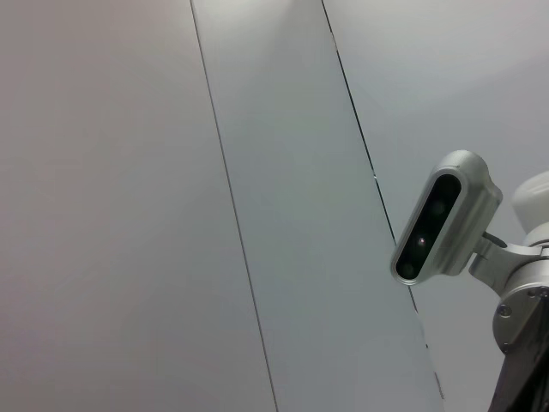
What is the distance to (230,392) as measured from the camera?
55.0 centimetres

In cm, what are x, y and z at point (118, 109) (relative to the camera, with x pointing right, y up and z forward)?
(-16.6, 10.9, 58.2)

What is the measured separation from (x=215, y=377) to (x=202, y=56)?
16.19 inches

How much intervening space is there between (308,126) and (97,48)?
0.317 meters

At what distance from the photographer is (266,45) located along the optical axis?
77.8 centimetres

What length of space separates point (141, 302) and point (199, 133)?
0.758 ft

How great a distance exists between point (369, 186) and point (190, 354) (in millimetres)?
404

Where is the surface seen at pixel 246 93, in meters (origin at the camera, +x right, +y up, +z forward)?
(-0.031, 0.161, 0.730)

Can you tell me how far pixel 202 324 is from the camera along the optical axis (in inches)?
21.90

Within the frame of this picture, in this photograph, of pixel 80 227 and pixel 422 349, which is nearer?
pixel 80 227

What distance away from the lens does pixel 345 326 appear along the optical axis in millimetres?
706

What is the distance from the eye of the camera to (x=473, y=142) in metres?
0.729

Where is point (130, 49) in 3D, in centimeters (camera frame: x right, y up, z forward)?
(-16.3, 18.8, 62.3)

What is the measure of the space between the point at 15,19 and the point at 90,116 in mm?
120

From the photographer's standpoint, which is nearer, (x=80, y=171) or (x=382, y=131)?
(x=80, y=171)

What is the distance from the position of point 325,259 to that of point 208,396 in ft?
0.867

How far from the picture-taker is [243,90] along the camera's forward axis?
0.729 meters

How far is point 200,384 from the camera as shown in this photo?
1.738 ft

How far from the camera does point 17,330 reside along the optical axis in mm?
435

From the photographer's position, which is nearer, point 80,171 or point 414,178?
point 80,171

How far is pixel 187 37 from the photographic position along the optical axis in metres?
0.695
